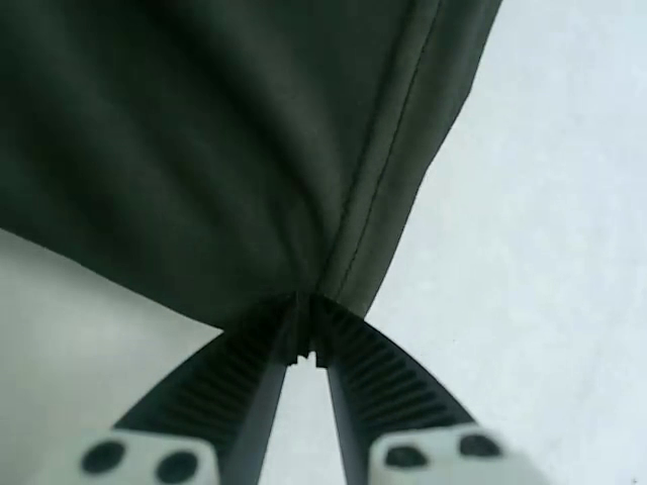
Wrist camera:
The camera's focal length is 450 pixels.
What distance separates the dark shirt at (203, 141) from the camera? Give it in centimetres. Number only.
13.0
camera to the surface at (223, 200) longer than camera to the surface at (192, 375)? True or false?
True
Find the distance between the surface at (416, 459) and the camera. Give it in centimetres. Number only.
7.6
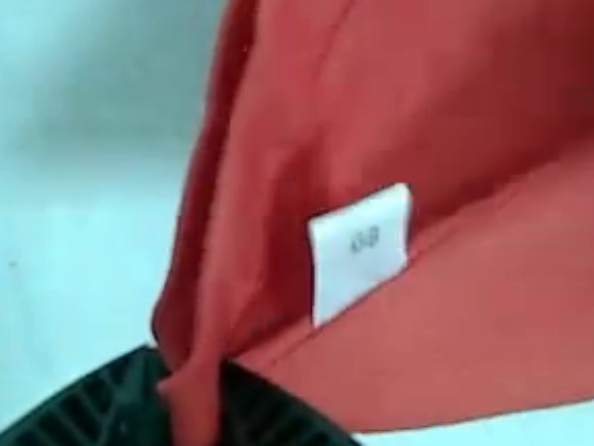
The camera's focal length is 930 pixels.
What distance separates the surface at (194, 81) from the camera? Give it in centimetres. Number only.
17.4
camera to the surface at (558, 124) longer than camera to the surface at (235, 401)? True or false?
True
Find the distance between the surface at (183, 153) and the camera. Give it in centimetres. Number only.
18.1
